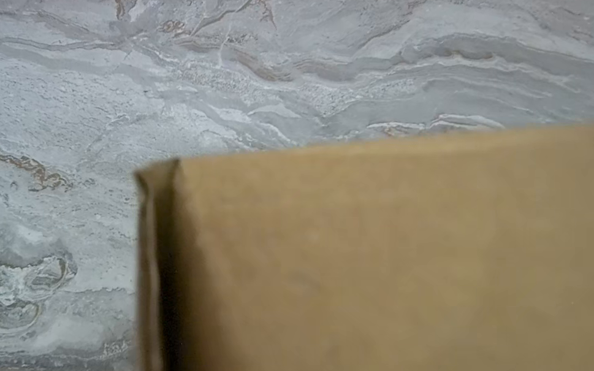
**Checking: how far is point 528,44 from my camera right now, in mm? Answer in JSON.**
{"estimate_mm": 438}

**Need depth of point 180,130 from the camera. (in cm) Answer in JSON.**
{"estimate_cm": 28.3}

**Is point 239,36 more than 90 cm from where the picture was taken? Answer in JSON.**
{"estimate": false}

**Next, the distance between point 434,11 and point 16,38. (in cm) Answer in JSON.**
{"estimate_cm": 37.5}

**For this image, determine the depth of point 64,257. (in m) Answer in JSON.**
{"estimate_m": 0.205}

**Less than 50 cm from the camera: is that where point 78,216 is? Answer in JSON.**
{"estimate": true}

